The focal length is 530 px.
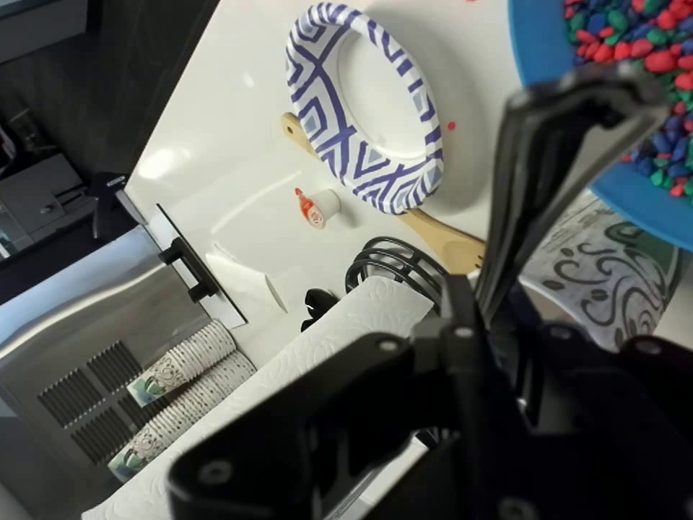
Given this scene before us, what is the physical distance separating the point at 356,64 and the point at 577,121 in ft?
1.020

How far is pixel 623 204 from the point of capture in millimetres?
213

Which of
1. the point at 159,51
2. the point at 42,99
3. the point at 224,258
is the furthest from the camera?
the point at 42,99

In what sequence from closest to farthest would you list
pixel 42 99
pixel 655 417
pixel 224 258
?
1. pixel 655 417
2. pixel 224 258
3. pixel 42 99

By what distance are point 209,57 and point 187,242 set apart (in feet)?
1.878

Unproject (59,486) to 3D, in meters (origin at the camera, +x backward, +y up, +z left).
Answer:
(-1.530, -0.629, 0.792)

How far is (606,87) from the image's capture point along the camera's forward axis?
0.097m

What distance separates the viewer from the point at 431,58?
336 millimetres

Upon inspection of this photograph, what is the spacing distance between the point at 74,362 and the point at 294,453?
1.302 m

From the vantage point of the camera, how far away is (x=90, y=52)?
346.1 cm

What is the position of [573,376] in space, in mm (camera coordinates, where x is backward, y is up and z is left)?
(-100, -23, -44)

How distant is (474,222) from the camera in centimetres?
39.4

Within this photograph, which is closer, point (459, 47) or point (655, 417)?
point (655, 417)

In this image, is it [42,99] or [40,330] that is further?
[42,99]

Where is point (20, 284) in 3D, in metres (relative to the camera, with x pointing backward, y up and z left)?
(-1.197, -0.054, 0.700)

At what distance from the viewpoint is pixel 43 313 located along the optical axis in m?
1.214

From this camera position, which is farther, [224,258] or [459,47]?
[224,258]

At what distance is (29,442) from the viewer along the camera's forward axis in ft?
4.973

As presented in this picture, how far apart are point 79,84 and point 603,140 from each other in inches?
179.62

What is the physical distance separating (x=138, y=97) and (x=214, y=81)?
119.00 inches

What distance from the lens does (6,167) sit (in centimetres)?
540.1

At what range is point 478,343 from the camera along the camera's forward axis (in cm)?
12.1

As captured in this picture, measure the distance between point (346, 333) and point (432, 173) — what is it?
0.159 metres
